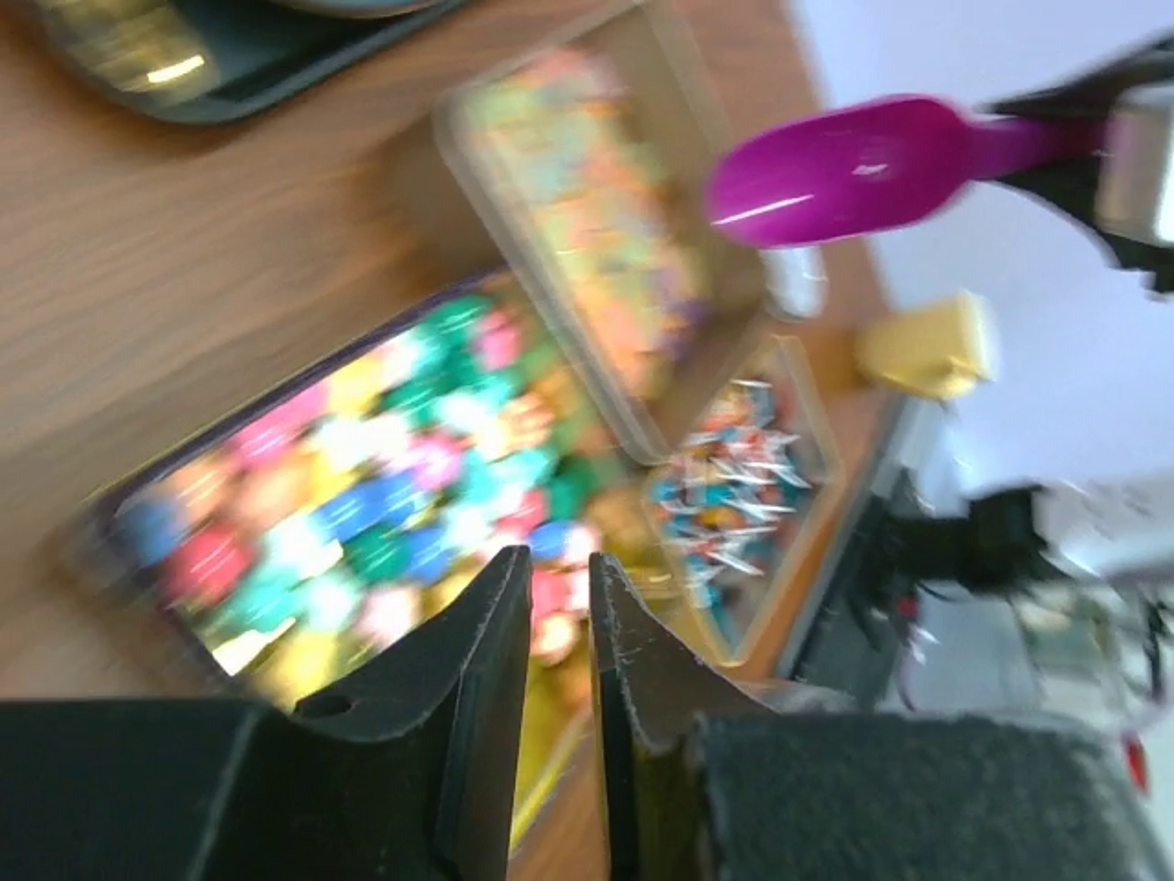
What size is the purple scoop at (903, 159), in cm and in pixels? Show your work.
True span ≈ 14.8 cm
Opposite edges: (708, 208), (1049, 123)
Apparent span = √((1049 - 708)² + (208 - 123)²) = 351 px
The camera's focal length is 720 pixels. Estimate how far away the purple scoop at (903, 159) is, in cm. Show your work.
Distance = focal length × true span / apparent span = 720 × 14.8 / 351 = 30.4 cm
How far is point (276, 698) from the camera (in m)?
0.226
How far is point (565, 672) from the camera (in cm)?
33.1
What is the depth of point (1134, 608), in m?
1.005
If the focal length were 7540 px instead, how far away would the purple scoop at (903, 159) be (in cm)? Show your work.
Distance = focal length × true span / apparent span = 7540 × 14.8 / 351 = 317.9 cm
